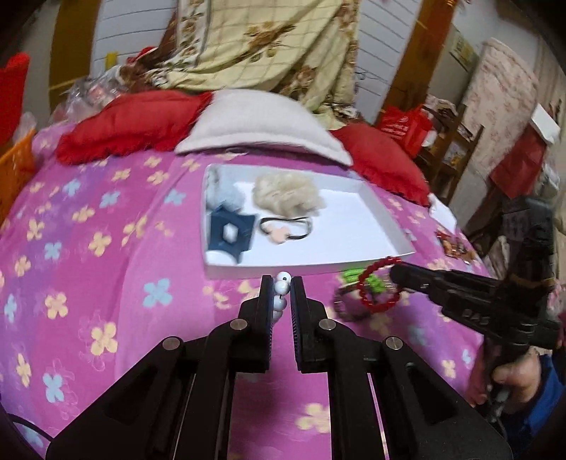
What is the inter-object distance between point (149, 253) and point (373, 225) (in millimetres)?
387

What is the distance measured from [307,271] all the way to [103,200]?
339 mm

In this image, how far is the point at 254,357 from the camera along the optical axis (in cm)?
6.6

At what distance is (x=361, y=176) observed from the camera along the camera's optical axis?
1.803 feet

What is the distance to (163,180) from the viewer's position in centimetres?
33.6

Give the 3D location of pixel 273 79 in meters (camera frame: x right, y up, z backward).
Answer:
(-0.025, 0.621, -0.736)

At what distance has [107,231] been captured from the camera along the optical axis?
0.769 ft

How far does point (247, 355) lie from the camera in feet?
0.218

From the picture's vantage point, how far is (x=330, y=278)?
0.938 ft

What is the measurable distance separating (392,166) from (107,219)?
2.215 ft

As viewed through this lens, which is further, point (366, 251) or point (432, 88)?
point (432, 88)

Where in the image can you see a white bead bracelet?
(280, 294)

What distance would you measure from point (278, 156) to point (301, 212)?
0.216 metres

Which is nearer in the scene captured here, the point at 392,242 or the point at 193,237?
the point at 193,237

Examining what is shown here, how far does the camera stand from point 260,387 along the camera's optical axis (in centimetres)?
17.0

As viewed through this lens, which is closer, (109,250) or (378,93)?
(109,250)

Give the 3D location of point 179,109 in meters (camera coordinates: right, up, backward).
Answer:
(-0.235, 0.287, -0.413)

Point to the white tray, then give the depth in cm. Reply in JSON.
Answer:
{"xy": [311, 270], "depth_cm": 27.1}

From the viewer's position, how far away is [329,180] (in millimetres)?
434
